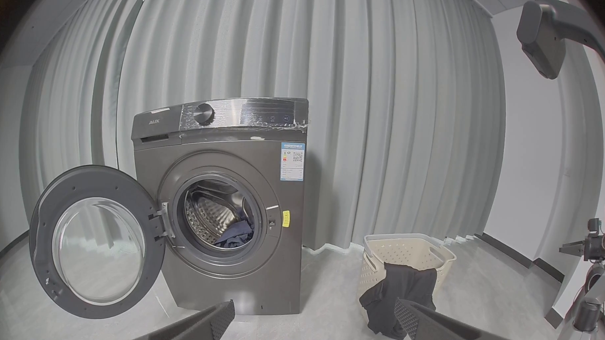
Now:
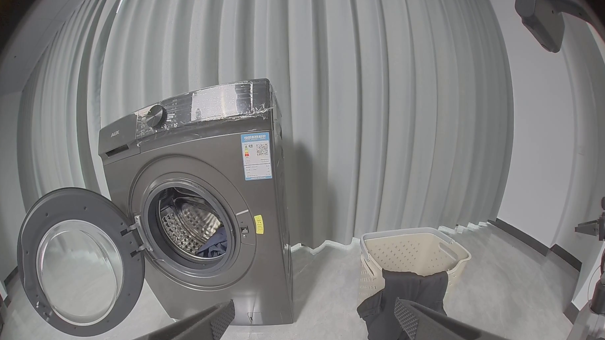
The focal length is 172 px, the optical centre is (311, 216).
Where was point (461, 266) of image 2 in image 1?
[448, 265]
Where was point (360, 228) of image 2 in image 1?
[358, 234]
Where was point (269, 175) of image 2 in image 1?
[300, 178]
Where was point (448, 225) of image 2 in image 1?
[437, 237]
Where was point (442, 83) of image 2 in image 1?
[440, 108]
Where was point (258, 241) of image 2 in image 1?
[282, 233]
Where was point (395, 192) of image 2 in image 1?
[391, 202]
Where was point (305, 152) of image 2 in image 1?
[315, 160]
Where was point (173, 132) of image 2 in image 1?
[219, 130]
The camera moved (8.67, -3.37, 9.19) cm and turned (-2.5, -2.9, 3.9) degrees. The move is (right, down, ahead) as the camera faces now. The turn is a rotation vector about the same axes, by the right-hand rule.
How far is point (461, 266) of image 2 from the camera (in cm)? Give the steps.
In image 1: (448, 265)
Lens distortion: too large to triangulate
Estimated depth ≈ 46.0 cm
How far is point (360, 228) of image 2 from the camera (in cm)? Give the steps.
In image 1: (358, 234)
Lens distortion: small
Corrected for the turn = (358, 234) rotated by (2.5, 2.9, -3.9) degrees = (368, 223)
Parallax in x = 368 - 360 = 8 px, too small to triangulate
Estimated depth ≈ 119.5 cm
